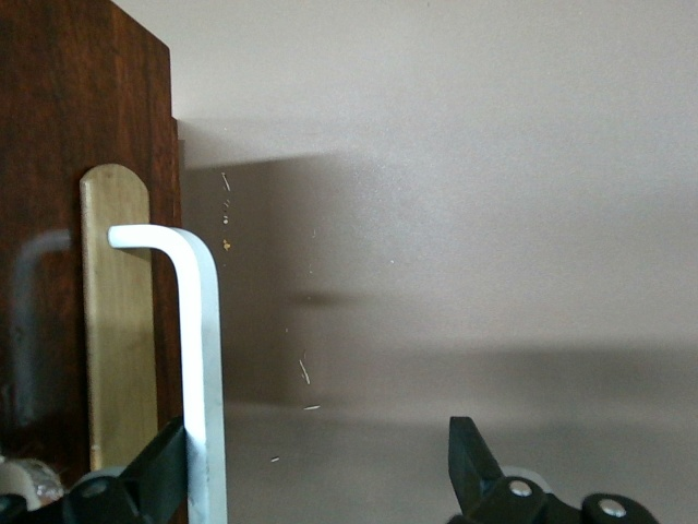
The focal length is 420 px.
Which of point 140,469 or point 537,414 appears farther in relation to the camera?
point 537,414

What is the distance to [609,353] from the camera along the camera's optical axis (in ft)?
0.793

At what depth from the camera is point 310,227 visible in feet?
0.925

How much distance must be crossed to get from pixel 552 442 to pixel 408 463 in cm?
8.8

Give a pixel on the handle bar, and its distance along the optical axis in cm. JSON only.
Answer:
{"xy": [204, 372], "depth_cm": 13.5}

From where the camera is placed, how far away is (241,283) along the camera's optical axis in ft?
0.964

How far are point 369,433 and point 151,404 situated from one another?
153 millimetres

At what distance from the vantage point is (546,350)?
0.249 meters

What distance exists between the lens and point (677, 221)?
0.232m

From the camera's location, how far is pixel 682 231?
9.12 inches

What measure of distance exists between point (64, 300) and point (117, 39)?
0.346 ft

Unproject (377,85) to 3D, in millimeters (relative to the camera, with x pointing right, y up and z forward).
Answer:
(16, 115, 269)

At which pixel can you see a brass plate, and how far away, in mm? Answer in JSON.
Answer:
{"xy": [118, 317], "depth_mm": 155}

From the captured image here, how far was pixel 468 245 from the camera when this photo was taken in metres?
0.259

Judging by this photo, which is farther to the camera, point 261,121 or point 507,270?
point 261,121

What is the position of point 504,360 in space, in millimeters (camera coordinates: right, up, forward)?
(92, -57, 255)

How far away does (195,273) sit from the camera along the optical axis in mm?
136

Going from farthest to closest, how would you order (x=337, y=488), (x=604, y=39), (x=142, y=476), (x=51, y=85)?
1. (x=337, y=488)
2. (x=604, y=39)
3. (x=51, y=85)
4. (x=142, y=476)

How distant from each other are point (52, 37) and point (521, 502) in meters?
0.200
